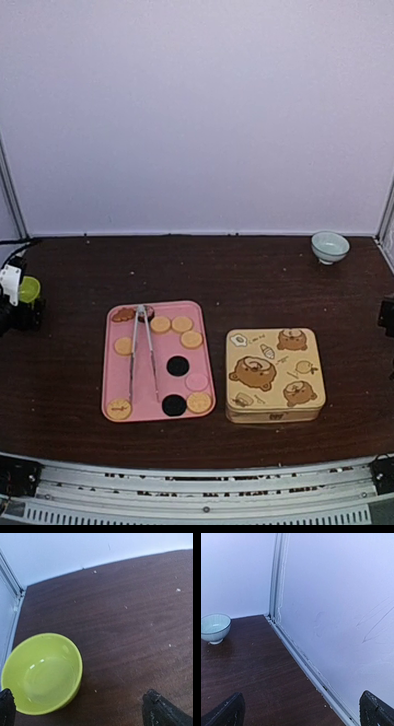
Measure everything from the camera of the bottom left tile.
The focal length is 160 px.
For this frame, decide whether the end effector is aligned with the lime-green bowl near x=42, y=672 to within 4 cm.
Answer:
No
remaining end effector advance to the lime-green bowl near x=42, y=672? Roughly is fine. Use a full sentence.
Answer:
The fingertips would come level with the lime-green bowl near x=42, y=672 after a forward move of 10 cm.
